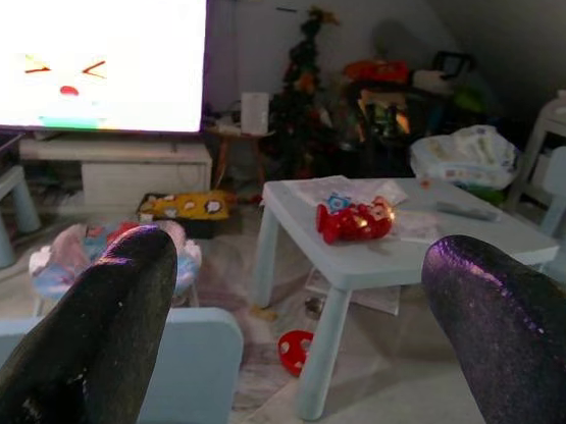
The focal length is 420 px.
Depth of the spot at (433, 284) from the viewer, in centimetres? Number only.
10

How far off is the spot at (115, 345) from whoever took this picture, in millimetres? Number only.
64

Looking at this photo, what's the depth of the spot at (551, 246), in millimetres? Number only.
1116

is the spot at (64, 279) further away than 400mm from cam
yes

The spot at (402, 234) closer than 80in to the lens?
yes

